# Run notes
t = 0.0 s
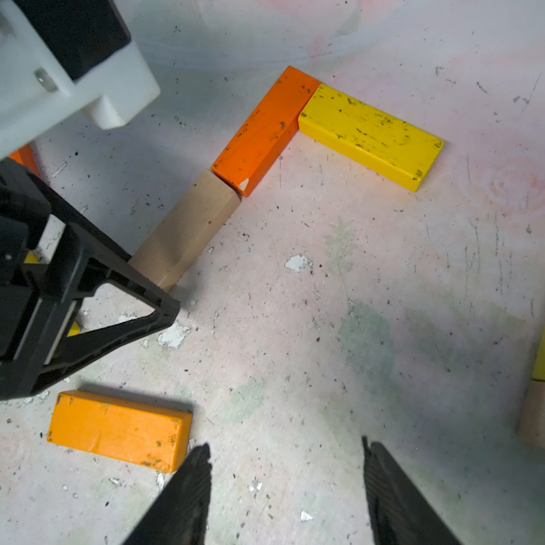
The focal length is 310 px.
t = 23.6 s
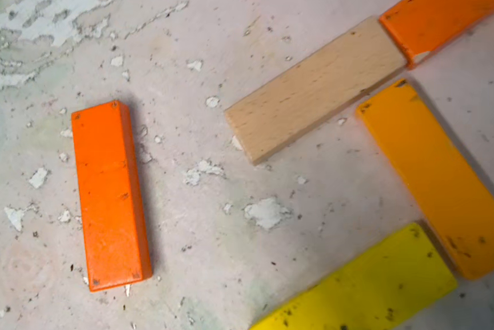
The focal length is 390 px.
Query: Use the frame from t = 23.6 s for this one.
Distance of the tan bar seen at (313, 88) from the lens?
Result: About 7.6 inches.
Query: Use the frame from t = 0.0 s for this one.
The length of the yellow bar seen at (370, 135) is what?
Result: About 3.5 inches.
